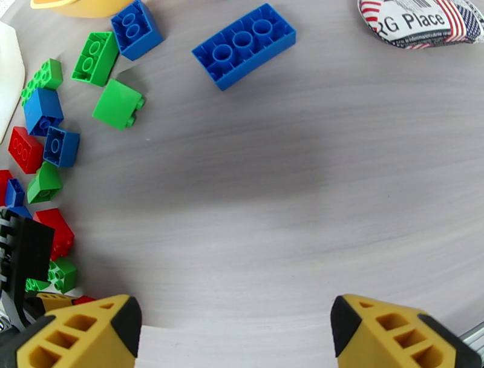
Q1. Pushing the long blue brick @ 244,46 over toward the sloped green brick @ 118,103: right or left, camera view?
A1. left

Q2. Turn the photo upside down with a half-turn. Is the long blue brick @ 244,46 then to the left or right of the square blue brick @ 136,29?
A2. left

Q3. Ignoring the half of the frame that the sloped green brick @ 118,103 is in, which half remains to look at, left or right?
A3. right

Q4. With 12 o'clock as straight ahead, which is closer to the direction of the square blue brick @ 136,29 for a viewer in front of the camera looking back at it: 9 o'clock or 3 o'clock?
A4. 3 o'clock

Q5. If the photo were flipped upside down, which of the square blue brick @ 136,29 or the sloped green brick @ 118,103 would end up nearer the top edge?
A5. the sloped green brick

